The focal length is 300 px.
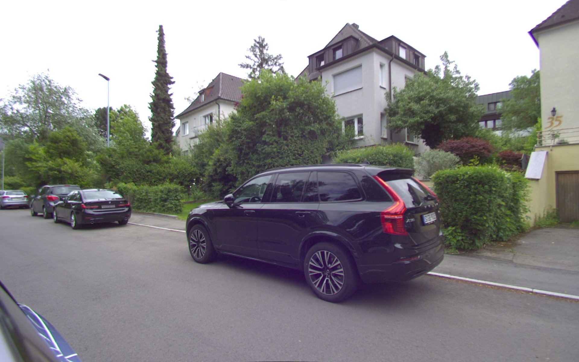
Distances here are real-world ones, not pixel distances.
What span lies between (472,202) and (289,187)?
3.54m

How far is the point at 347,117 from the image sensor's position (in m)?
18.3

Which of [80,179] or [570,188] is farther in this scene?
[80,179]

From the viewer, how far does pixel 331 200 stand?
12.7ft

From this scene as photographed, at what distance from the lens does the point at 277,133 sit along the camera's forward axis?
13.4 m

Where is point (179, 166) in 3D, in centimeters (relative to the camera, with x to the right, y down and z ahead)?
(-723, -93, 2061)

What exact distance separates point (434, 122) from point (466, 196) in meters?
10.8

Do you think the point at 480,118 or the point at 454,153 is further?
the point at 480,118

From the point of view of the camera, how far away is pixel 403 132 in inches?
745

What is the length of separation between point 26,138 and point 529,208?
3537 centimetres

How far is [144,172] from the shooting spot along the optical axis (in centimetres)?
1866

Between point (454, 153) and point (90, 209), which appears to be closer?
point (90, 209)

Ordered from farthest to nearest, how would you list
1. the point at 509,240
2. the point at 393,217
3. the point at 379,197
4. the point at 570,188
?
the point at 570,188 → the point at 509,240 → the point at 379,197 → the point at 393,217

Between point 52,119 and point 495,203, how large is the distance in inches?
1423

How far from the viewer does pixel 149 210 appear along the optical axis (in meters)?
15.0

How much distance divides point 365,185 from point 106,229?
10.4m

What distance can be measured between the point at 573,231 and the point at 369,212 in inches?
374

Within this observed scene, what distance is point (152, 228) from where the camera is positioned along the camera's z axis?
10.9 meters

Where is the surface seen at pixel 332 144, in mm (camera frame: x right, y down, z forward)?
(2424, -1744, 15448)

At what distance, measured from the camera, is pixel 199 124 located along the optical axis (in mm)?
30533

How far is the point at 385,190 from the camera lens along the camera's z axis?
11.5 ft

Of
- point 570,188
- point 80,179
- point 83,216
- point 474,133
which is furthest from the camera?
point 80,179

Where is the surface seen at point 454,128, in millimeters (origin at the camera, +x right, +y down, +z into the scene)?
(8825, -2580, 15654)
